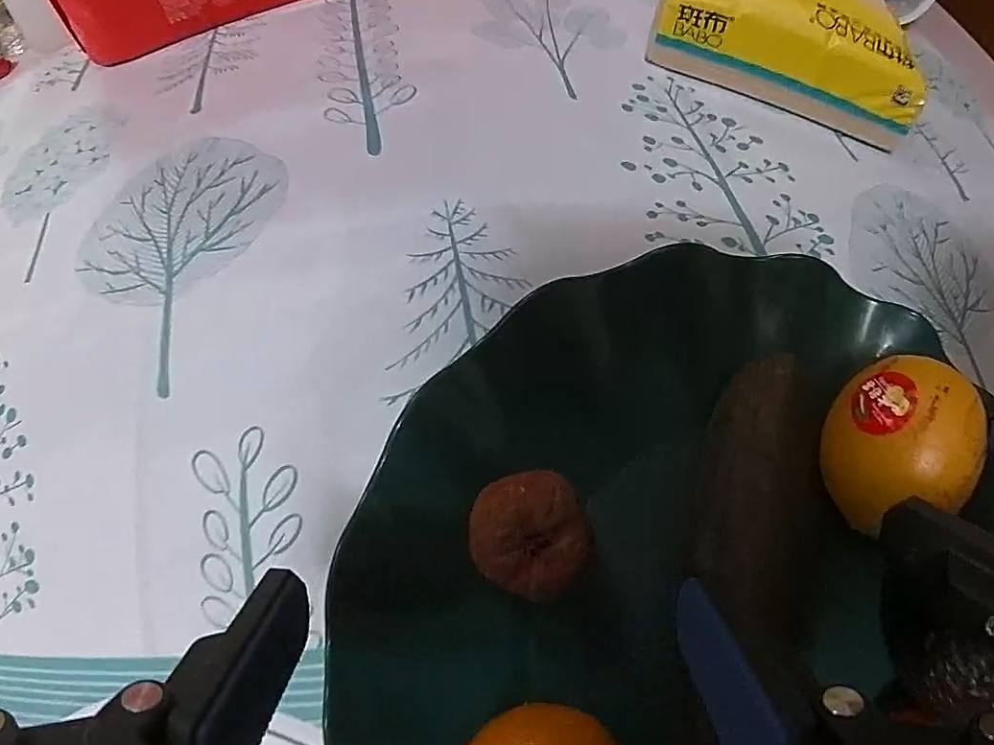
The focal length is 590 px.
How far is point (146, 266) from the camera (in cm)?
20.0
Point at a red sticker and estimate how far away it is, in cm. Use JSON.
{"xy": [887, 404], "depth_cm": 13.3}
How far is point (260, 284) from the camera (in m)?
0.20
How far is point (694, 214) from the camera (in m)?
0.21
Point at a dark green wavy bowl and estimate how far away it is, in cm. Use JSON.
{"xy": [585, 353], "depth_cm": 16.5}
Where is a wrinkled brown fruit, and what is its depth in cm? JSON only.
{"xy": [530, 535], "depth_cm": 13.6}
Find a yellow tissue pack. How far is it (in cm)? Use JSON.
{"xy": [787, 36], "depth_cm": 19.3}
